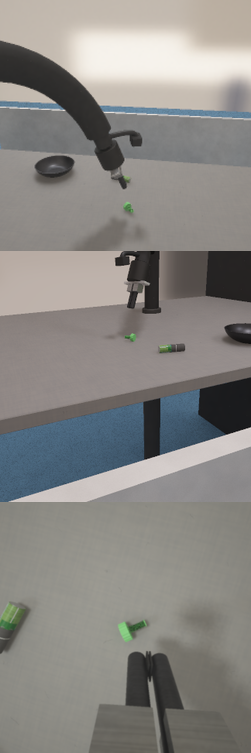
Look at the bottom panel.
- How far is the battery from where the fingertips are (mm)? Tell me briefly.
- 195 mm away.
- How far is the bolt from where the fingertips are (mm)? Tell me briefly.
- 84 mm away.
